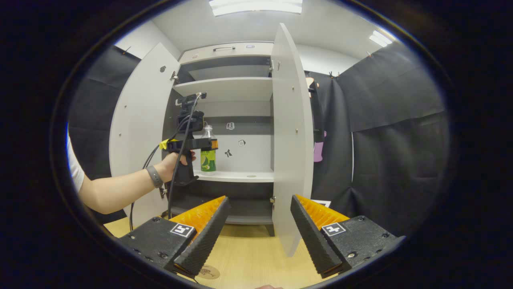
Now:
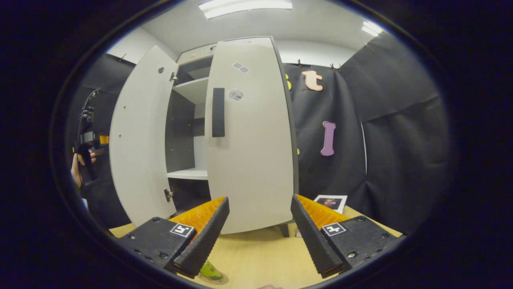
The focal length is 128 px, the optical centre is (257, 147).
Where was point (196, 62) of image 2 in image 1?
[198, 63]
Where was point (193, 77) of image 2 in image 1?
[193, 77]
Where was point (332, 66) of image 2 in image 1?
[330, 73]
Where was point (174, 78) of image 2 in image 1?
[174, 78]
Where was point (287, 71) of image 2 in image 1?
hidden
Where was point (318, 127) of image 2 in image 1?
hidden
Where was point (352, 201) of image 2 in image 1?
[336, 206]
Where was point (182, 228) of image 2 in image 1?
on the gripper
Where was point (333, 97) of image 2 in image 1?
[327, 106]
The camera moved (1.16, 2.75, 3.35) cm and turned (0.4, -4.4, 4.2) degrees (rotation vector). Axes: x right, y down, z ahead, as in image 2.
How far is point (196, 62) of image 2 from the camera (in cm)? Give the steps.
Same point in image 1: (198, 63)
Lens distortion: too large to triangulate
Depth ≈ 45.7 cm
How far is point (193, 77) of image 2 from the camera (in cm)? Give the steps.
Same point in image 1: (193, 77)
Lens distortion: too large to triangulate
Depth ≈ 58.8 cm
